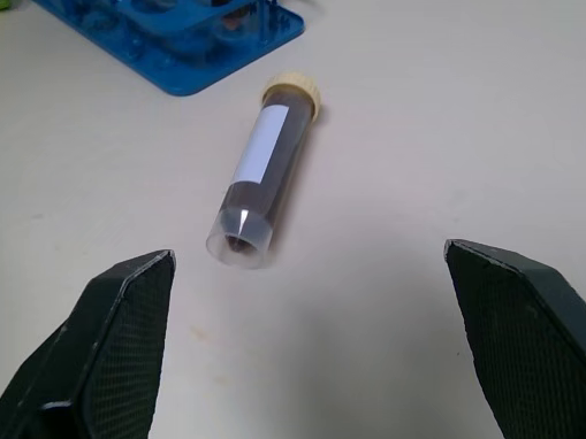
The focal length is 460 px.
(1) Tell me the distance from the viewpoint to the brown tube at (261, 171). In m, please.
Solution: Around 0.223 m.
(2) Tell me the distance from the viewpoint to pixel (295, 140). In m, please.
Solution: Around 0.245 m.
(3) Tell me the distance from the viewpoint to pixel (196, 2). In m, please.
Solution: Around 0.302 m.
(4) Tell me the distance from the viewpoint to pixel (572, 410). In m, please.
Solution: Around 0.063 m.
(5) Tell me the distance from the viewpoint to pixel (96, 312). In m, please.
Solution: Around 0.067 m.
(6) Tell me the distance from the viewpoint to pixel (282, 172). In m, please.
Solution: Around 0.230 m.
